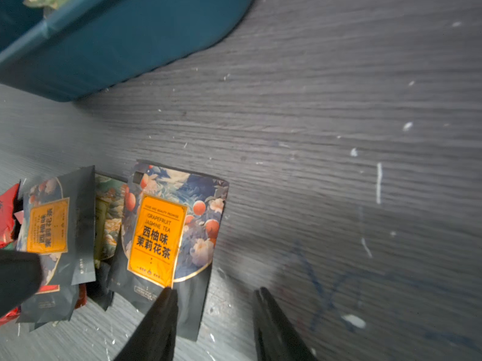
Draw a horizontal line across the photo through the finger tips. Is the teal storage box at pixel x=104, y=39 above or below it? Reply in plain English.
In the photo, the teal storage box at pixel x=104, y=39 is above the finger tips.
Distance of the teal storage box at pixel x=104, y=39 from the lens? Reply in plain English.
The teal storage box has a depth from the camera of 115 mm.
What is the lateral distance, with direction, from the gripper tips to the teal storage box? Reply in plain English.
I need to move sideways to line up with the teal storage box, and the move is 67 mm left.
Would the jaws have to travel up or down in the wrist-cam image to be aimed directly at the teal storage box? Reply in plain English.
As shown by the wrist cam, the gripper reaches the teal storage box in aim by moving up.
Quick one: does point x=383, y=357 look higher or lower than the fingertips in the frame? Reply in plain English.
In the frame, point x=383, y=357 appears lower than the fingertips.
